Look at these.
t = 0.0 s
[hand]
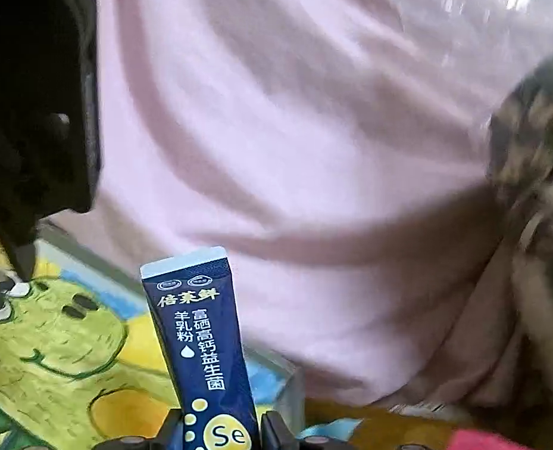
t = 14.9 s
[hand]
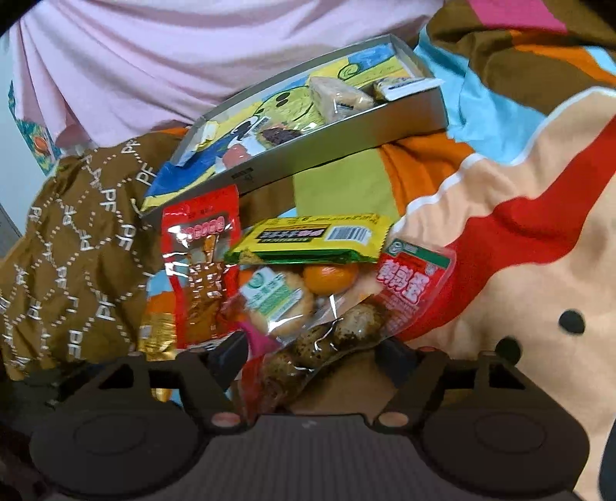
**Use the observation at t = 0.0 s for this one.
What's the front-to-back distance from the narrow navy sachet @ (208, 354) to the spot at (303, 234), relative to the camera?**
By about 11.3 inches.

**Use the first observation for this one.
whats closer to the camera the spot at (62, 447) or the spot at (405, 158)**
The spot at (62, 447).

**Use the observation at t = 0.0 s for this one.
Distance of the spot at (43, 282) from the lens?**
Roughly 13.0 inches.

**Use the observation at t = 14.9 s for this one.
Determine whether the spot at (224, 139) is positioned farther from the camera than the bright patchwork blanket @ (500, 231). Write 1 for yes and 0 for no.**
1

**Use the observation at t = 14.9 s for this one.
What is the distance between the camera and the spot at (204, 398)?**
About 2.5 inches from the camera.

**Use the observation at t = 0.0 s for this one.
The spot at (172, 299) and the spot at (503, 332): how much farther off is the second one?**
The gap is 12.3 inches.

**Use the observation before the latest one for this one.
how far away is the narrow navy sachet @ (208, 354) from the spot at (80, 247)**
Best guess: 10.9 inches.

